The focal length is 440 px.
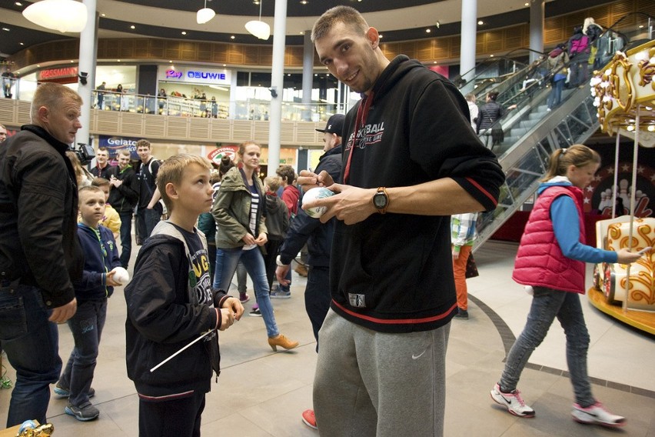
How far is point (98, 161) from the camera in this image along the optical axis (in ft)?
21.2

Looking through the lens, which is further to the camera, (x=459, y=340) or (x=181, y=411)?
(x=459, y=340)

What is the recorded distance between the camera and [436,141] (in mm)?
1163

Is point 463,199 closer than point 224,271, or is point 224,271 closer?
point 463,199

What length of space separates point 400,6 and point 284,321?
52.9 feet

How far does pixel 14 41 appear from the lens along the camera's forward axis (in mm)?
23969

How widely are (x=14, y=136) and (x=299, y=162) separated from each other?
19040 millimetres

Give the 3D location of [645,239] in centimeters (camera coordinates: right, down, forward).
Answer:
(404, 27, 557)

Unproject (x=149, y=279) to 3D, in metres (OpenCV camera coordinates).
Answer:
(-0.67, 0.23, 1.65)

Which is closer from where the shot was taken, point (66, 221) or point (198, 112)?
point (66, 221)

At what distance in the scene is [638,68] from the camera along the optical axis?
438 cm

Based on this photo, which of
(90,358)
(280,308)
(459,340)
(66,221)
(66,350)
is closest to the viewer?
(66,221)

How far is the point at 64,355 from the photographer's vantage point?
11.6 feet

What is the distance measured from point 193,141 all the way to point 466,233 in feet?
58.2

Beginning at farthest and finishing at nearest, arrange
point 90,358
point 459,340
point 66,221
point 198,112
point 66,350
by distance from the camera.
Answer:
point 198,112
point 459,340
point 66,350
point 90,358
point 66,221

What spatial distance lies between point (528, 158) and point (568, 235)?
282 inches

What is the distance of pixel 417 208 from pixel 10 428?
1.42m

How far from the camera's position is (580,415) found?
279cm

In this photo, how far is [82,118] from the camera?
1352cm

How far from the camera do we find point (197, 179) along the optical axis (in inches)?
75.8

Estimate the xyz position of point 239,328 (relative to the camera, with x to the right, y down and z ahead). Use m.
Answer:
(-0.90, 1.13, 4.50)

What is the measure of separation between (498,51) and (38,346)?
21114 mm

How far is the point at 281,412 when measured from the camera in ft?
9.26
